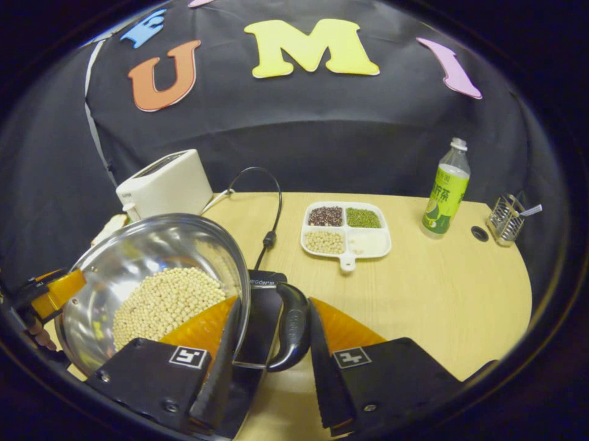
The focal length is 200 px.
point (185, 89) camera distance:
0.424 metres
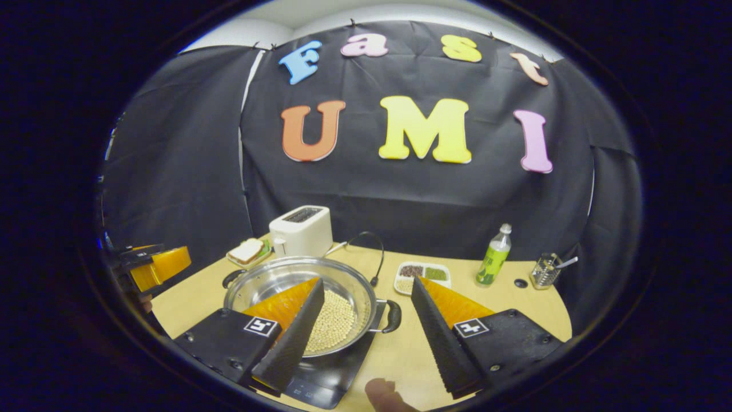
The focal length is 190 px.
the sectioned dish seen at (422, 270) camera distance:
0.463 metres
